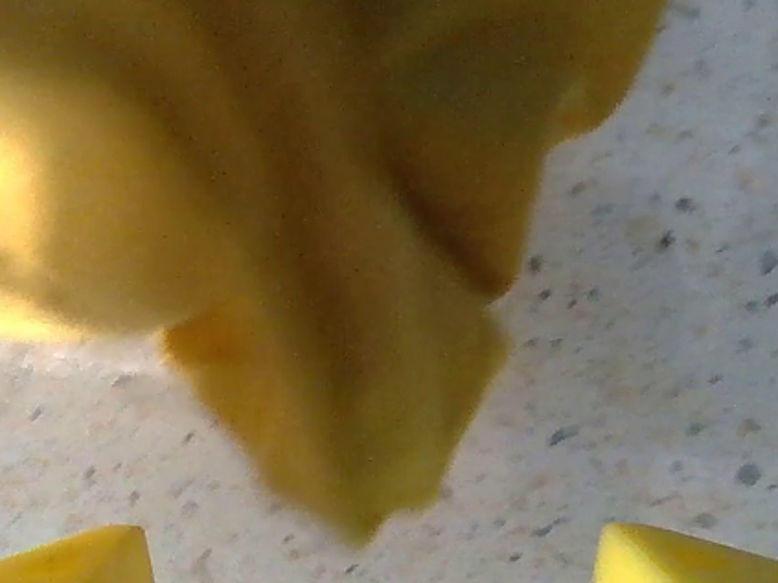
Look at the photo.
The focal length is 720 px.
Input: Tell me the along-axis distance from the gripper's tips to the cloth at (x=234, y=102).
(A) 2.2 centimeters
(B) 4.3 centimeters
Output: A
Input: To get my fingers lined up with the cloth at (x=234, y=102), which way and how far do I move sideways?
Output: Left: 1.7 centimeters.
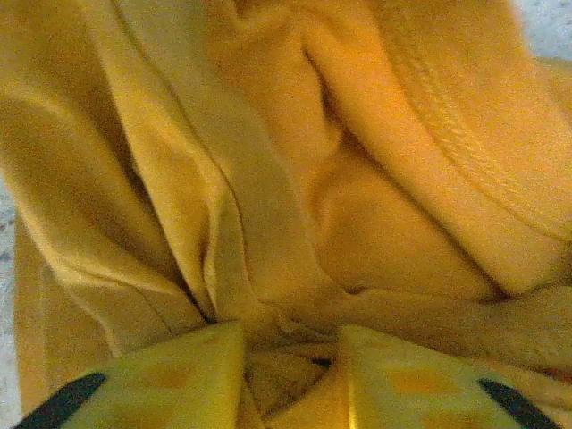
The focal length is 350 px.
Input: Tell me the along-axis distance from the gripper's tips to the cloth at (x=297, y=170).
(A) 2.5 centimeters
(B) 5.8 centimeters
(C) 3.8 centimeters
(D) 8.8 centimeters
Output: A
